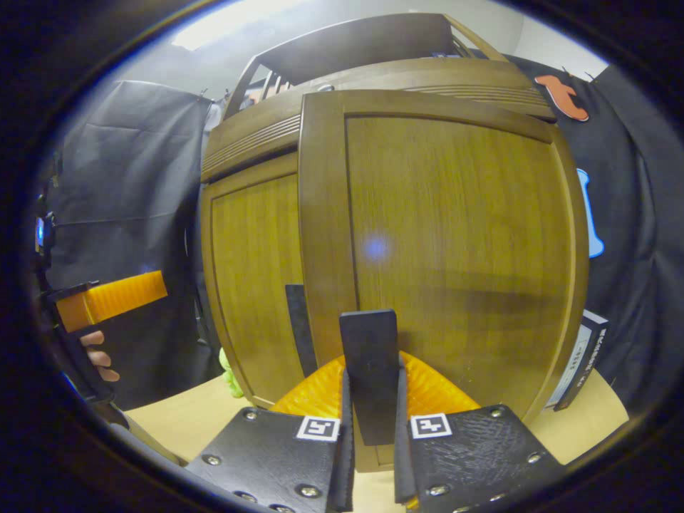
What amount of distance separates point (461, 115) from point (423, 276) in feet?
0.615

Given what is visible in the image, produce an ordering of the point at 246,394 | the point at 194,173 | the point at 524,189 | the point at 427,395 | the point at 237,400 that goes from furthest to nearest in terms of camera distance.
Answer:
the point at 194,173
the point at 237,400
the point at 246,394
the point at 524,189
the point at 427,395

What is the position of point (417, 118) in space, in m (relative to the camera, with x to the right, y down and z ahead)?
(0.067, -0.152, 0.174)

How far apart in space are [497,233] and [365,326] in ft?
0.498

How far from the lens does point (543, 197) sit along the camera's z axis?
0.158 metres

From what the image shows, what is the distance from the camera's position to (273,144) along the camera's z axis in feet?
0.907

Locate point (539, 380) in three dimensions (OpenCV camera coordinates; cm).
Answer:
(24.5, 18.3, 16.7)

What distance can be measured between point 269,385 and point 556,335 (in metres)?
0.459

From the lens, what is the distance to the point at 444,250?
0.597 ft

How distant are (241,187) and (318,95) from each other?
7.60 inches

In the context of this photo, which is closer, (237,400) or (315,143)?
(315,143)

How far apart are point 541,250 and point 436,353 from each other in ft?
0.523

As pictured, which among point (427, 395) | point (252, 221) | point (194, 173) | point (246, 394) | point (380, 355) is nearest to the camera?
point (427, 395)

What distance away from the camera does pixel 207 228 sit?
33.8 centimetres

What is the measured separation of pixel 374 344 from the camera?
5.07 inches

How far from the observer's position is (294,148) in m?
0.274

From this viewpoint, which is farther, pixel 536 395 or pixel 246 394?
pixel 246 394

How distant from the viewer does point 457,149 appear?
0.563ft

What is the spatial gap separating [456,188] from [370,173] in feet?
0.257

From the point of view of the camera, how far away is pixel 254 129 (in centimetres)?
29.3

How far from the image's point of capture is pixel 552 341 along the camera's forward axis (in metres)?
0.163

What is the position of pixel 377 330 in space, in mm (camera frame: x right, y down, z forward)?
(21, 51, 130)
